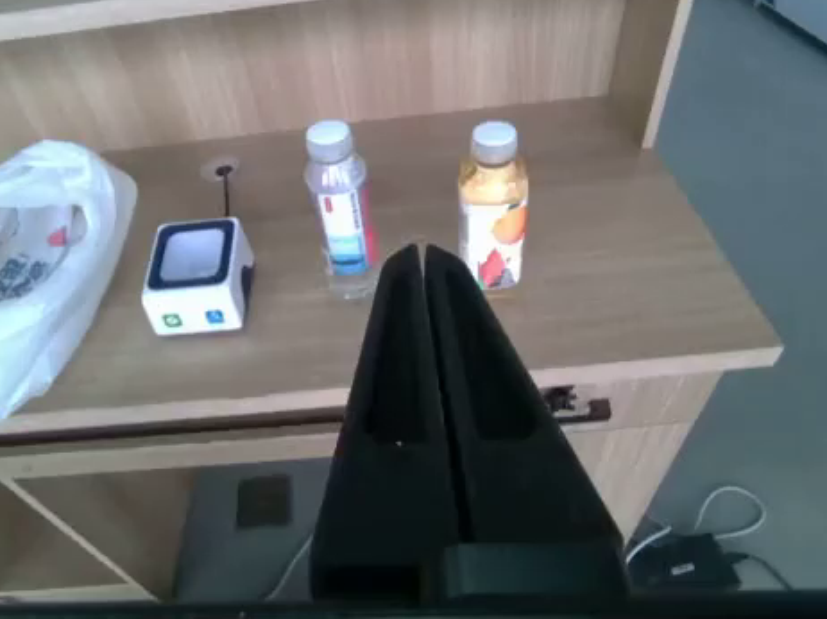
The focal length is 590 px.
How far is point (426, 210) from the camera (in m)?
0.745
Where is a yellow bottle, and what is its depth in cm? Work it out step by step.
Location: (494, 208)
Opposite edges: (459, 204), (527, 204)
Size in the image = 527 - 459 = 68 px
True size ≈ 6.4 cm
Distance = focal length * true size / size in the image = 590 * 6.4 / 68 = 55.5 cm
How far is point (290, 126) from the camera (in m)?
0.873
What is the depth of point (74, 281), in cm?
60.8
